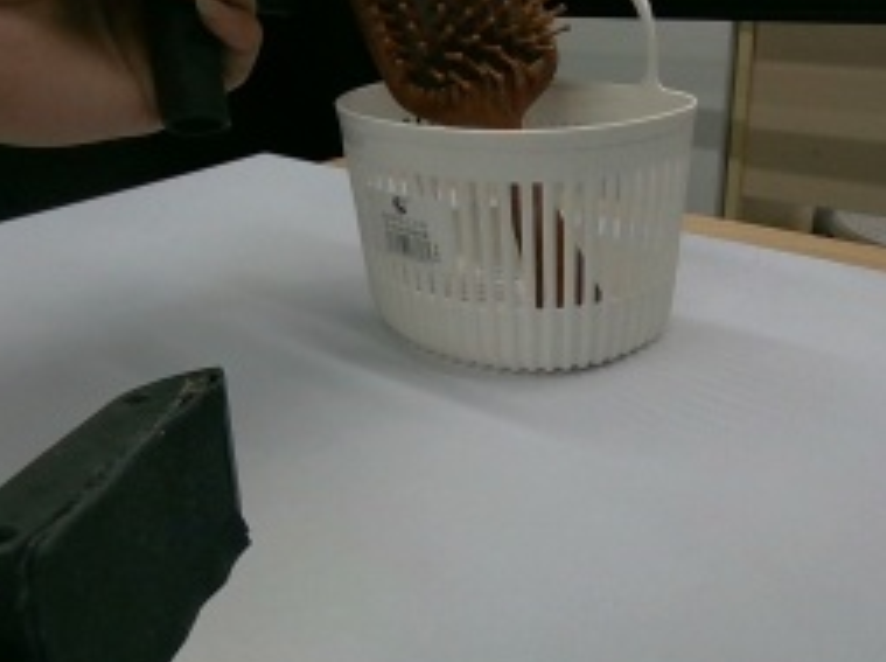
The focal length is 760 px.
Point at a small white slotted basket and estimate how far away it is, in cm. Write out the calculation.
Pixel: (516, 218)
Edges: (353, 200), (691, 137)
Size in the image = √((691 − 353)² + (200 − 137)²) = 344 px
Actual size ≈ 14.0 cm
Depth = focal length × actual size / size in the image = 760 × 14.0 / 344 = 30.9 cm
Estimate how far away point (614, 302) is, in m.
0.308
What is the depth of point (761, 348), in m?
0.333
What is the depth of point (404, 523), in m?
0.237
